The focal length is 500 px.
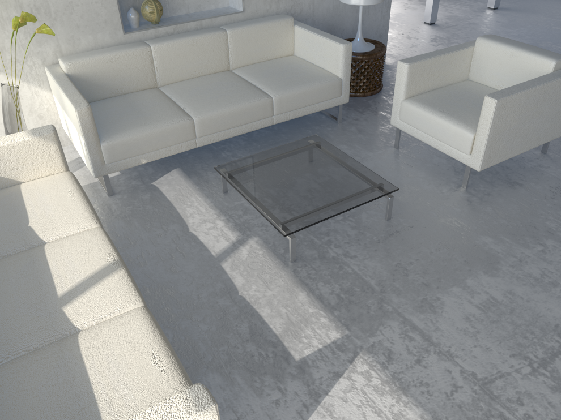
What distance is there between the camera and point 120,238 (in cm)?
271

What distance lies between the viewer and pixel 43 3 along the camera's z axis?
3077mm

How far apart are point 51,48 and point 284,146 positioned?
163cm

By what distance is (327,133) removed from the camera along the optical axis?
12.0 ft

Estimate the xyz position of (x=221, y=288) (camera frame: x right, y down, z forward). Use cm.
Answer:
(-28, 37, 238)

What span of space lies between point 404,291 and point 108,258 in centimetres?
132

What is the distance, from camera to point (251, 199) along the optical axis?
2649 millimetres

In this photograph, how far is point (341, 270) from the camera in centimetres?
247

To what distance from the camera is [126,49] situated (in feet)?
10.7

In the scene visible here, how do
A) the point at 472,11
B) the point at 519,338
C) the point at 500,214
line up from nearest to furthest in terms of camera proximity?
the point at 519,338 < the point at 500,214 < the point at 472,11

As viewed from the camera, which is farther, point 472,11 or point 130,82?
point 472,11

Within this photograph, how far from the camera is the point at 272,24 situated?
146 inches

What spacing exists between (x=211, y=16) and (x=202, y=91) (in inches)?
29.3

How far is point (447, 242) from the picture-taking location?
262cm

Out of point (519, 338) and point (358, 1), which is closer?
point (519, 338)

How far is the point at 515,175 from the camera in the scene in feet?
10.3

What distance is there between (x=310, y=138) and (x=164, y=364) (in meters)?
1.94

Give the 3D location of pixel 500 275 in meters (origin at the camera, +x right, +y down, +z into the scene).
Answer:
(1.05, 0.31, 2.42)

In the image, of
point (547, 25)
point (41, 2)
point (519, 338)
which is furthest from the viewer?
point (547, 25)

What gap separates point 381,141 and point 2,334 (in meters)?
2.63

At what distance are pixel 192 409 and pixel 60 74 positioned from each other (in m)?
2.57

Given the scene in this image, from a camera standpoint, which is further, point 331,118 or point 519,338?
point 331,118

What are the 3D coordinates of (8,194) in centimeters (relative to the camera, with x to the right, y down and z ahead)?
(-130, -7, 240)
